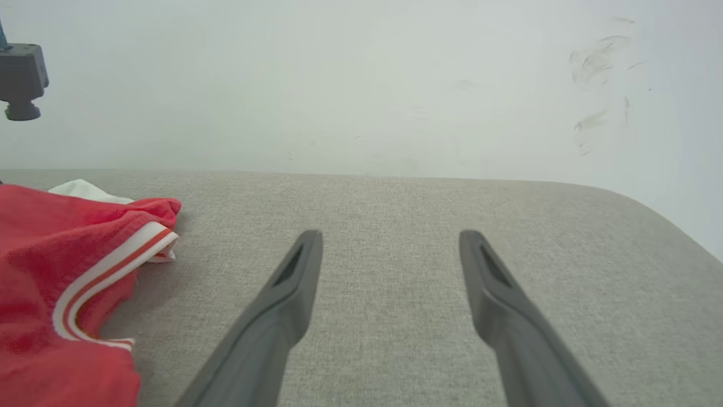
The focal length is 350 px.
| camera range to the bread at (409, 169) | no bread in this image |
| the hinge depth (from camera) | hinge not found |
